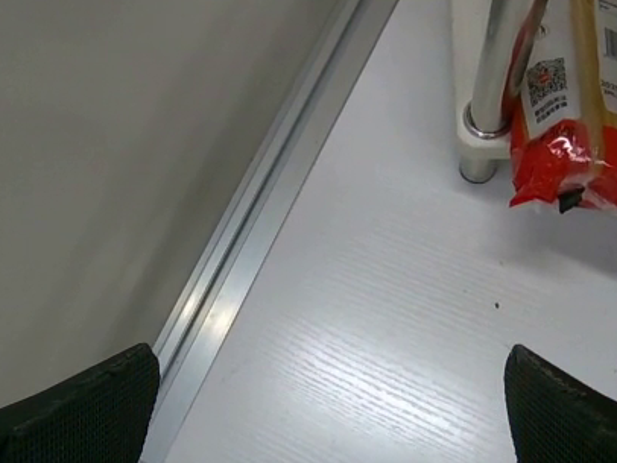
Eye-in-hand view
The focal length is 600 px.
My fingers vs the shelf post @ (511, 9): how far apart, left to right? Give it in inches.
Best guess: 2.9 in to the right.
